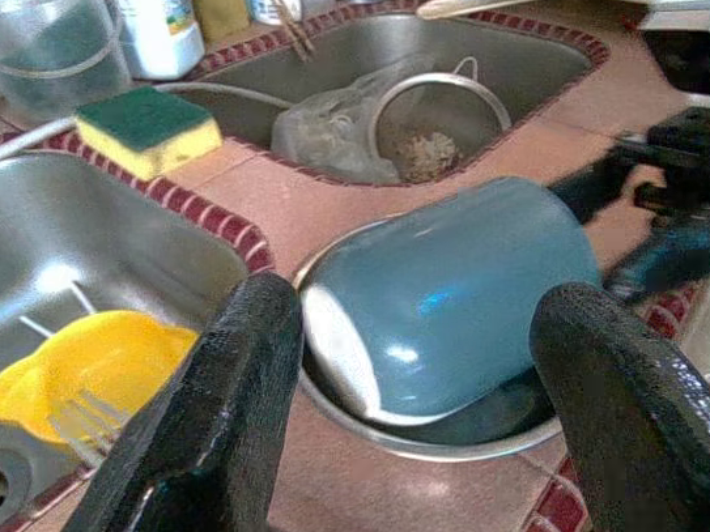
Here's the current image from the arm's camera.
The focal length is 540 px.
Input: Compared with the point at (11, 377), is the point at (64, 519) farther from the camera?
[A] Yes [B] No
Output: [B]
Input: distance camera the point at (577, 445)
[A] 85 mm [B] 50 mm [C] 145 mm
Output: [A]
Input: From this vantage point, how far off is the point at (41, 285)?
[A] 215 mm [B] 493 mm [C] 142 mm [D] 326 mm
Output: [B]
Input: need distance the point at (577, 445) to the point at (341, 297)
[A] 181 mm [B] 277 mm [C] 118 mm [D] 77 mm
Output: [C]
